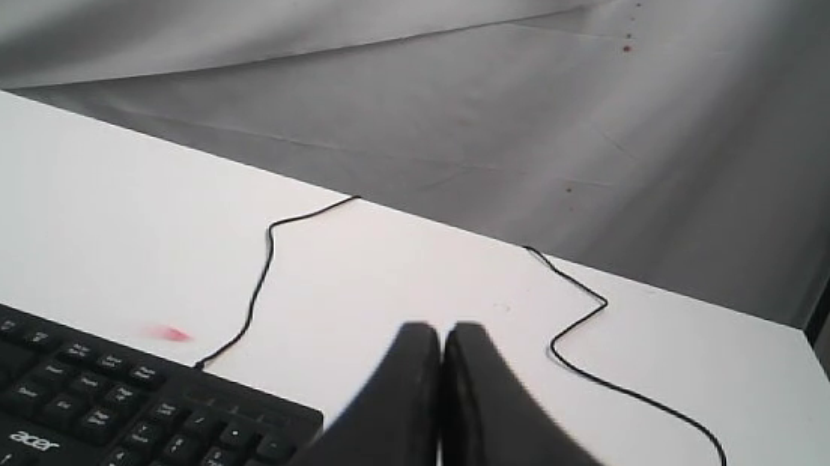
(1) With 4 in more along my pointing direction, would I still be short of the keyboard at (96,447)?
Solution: yes
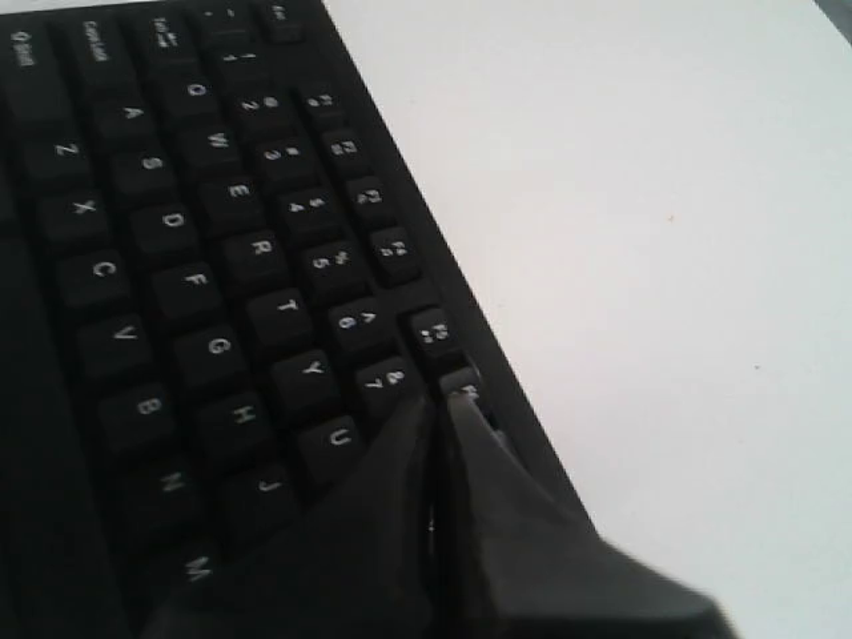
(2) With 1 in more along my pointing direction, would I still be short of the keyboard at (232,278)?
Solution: yes
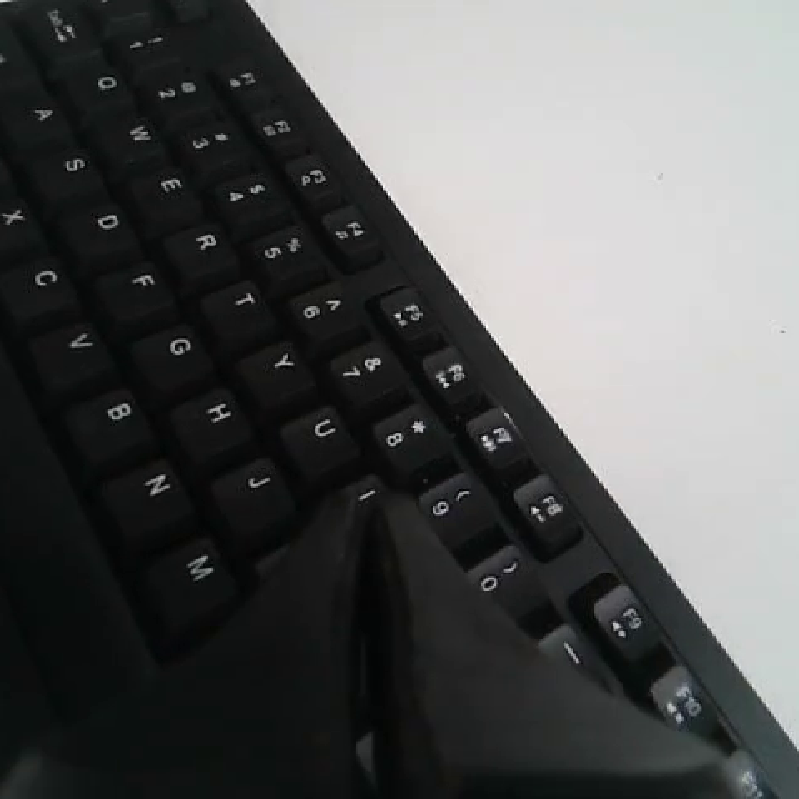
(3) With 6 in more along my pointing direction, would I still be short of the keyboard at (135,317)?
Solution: no
